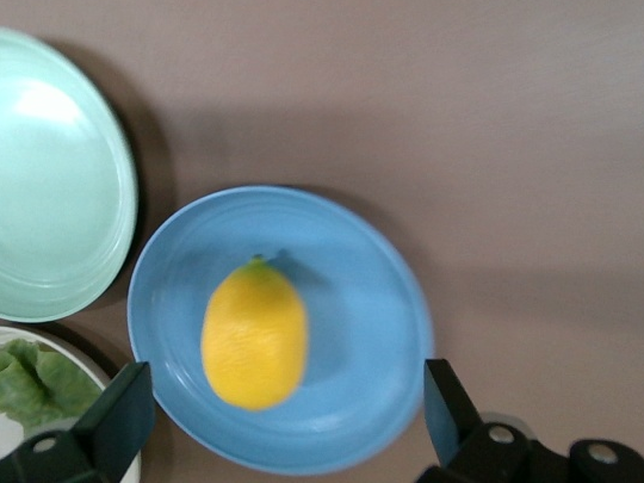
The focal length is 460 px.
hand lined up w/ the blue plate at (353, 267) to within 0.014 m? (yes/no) No
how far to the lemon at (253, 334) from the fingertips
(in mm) 98 mm
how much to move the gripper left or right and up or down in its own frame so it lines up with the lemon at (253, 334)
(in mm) 26 mm to the left / 27 mm down
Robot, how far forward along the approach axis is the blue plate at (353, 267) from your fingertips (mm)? 123 mm
